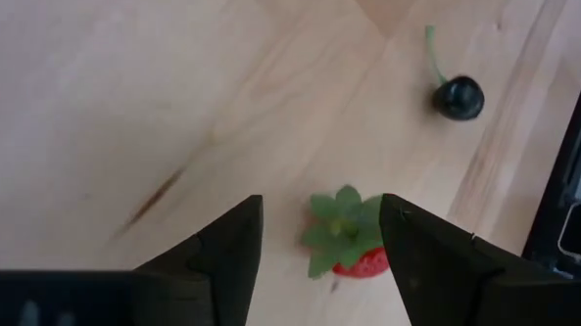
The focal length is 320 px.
[request] If the dark berry slid a bit rightward in the camera's view, would the room between it and the gripper become larger or smaller?
a: larger
b: smaller
[reply] a
[request] Numbering them 1 and 2 from the left in this photo, which gets number 1, the dark berry or the loose strawberry at (349, 240)?
a: the dark berry
b: the loose strawberry
[reply] b
[request] Rejecting the object shown lower in the frame, which of the loose strawberry at (349, 240) or the dark berry would be chosen?
a: the loose strawberry
b: the dark berry
[reply] b
